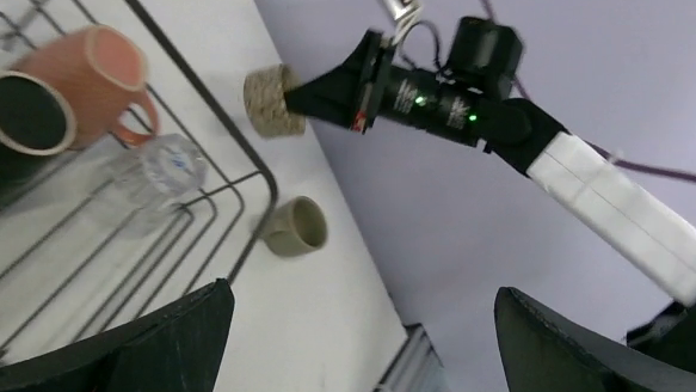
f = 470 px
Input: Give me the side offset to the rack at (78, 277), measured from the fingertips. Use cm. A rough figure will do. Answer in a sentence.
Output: With respect to the gripper tips, the lateral displacement of the rack at (78, 277) is 23 cm to the left.
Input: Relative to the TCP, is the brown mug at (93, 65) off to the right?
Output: No.
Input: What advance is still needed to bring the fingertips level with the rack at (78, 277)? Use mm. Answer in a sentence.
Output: The forward offset of the rack at (78, 277) from the gripper's fingertips along the gripper's pointing direction is 119 mm.
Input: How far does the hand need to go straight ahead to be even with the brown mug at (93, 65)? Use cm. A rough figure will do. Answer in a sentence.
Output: For the fingertips to be even with the brown mug at (93, 65), the arm must advance 19 cm.
